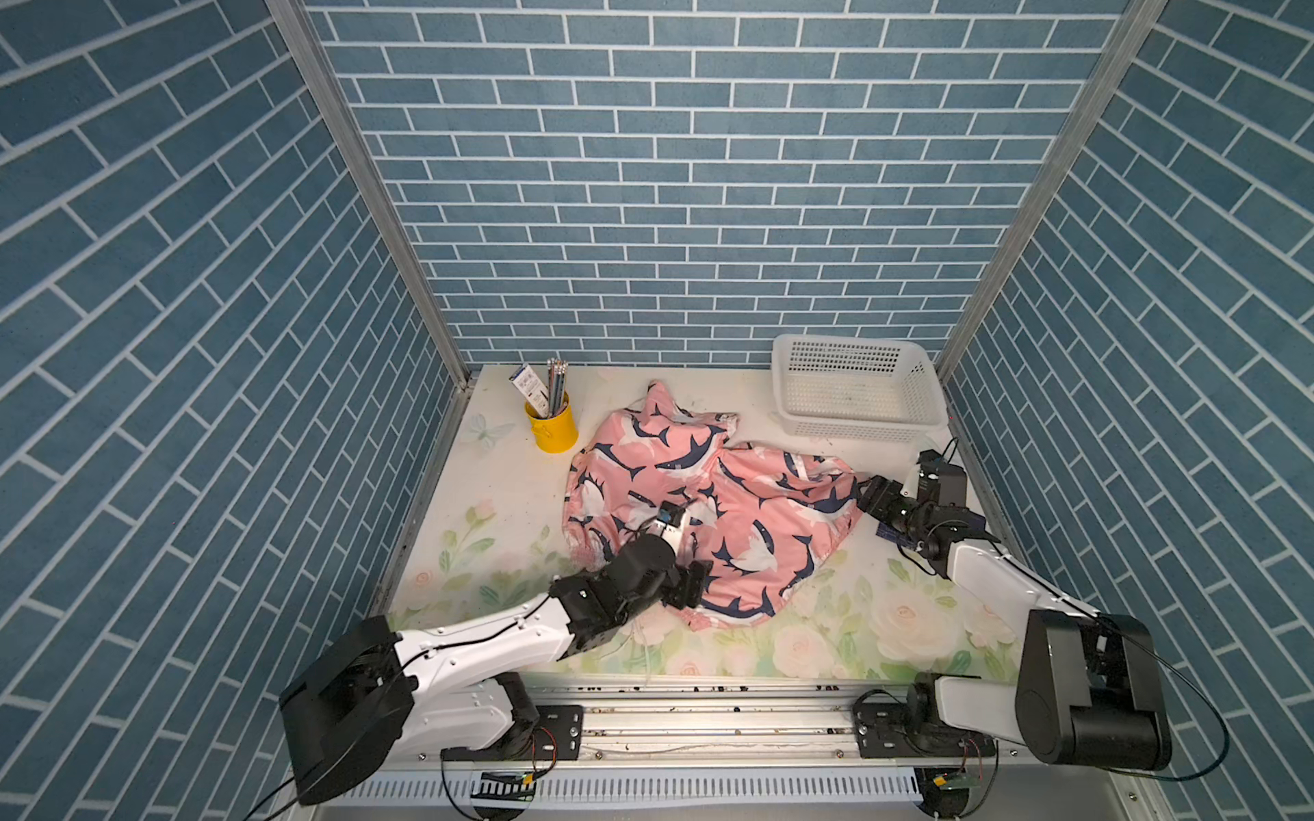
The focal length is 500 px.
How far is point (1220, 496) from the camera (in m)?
0.623
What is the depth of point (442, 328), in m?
1.132
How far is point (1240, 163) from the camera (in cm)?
60.3
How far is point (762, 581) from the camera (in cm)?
86.7
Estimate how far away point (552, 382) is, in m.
1.009
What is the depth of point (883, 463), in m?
1.062
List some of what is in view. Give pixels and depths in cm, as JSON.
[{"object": "pens in cup", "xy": [556, 369], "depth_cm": 99.8}, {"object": "white plastic basket", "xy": [838, 388], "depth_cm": 121.4}]
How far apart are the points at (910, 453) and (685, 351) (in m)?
0.555
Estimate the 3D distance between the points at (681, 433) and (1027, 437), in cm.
66.7
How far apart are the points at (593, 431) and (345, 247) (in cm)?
55.3
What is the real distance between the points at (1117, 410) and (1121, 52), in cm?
52.8
